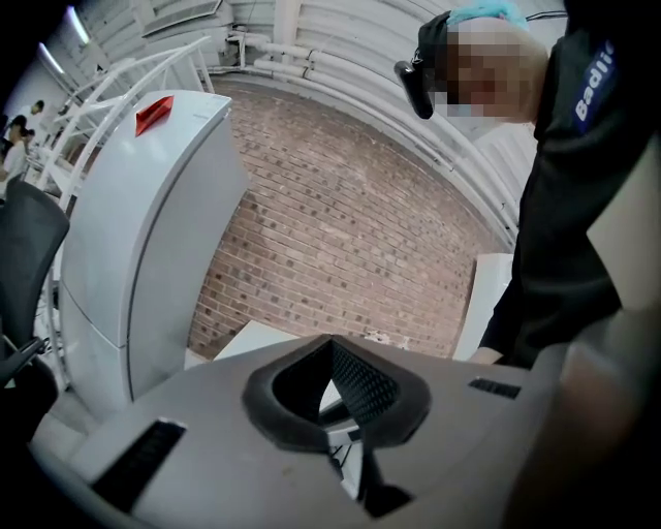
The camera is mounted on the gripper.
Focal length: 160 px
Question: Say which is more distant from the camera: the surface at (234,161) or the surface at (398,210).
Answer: The surface at (398,210)

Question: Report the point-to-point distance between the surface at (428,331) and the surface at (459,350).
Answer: 628 mm

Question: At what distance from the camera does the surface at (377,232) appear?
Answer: 1083 mm

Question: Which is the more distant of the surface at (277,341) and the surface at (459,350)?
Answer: The surface at (459,350)

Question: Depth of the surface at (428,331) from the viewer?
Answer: 1162 mm

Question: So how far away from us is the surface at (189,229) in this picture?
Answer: 477 mm

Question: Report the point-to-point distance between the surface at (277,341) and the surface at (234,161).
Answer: 892 mm

